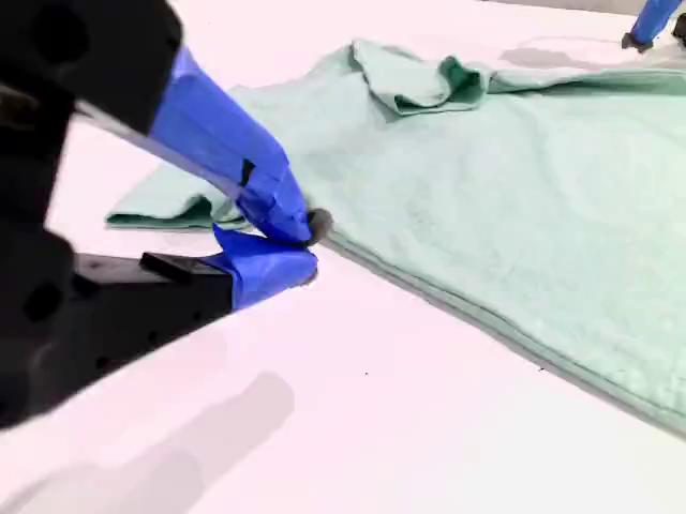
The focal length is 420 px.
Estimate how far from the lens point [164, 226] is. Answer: 20.2 centimeters, roughly.
